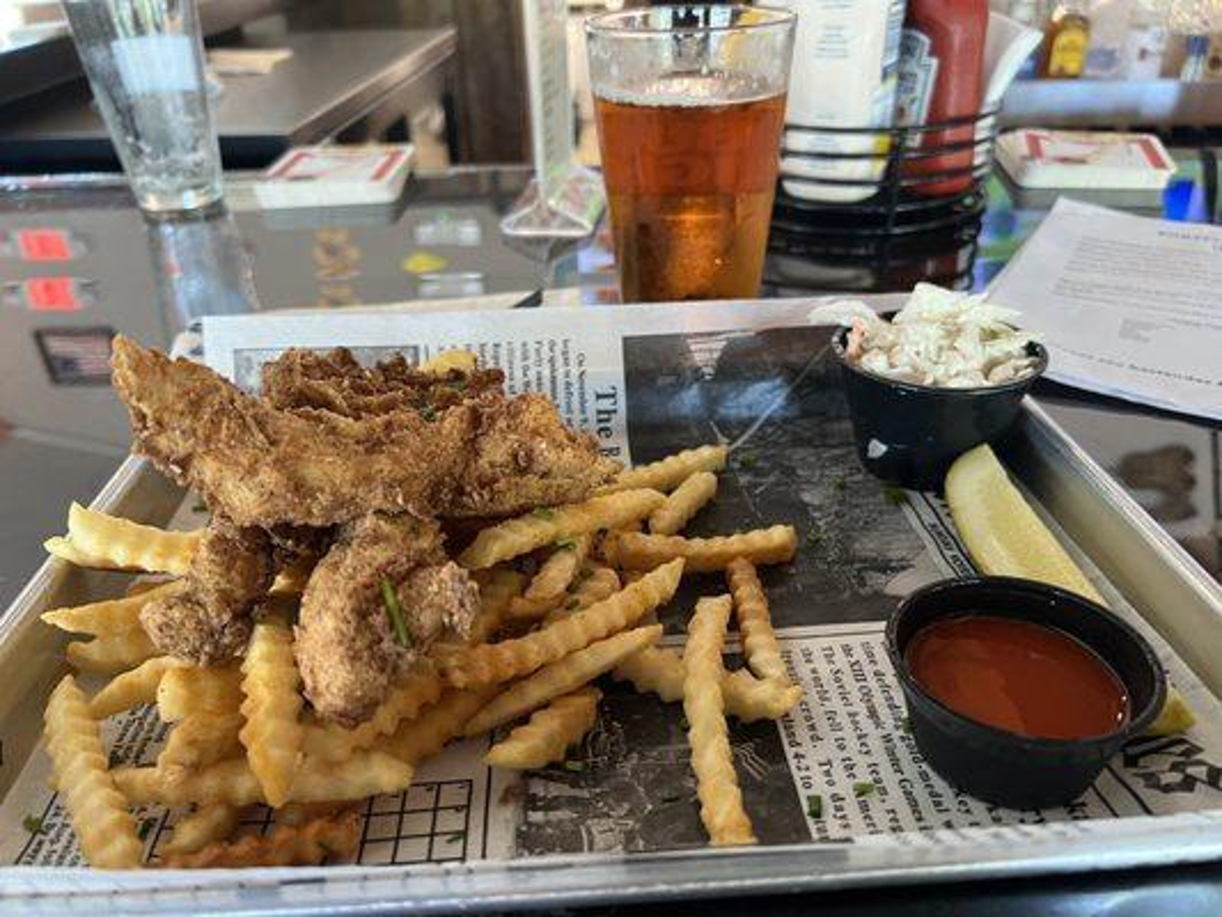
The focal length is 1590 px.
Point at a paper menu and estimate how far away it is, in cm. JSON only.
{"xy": [1124, 306], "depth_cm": 63.7}
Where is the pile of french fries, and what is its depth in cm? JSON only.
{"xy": [450, 695], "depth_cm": 42.6}
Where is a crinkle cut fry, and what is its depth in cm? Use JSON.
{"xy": [251, 792], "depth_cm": 39.3}
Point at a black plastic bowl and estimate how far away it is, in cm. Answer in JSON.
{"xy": [1003, 748], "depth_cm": 38.8}
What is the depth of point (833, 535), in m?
0.519
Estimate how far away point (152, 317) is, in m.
0.659
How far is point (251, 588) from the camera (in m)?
0.420
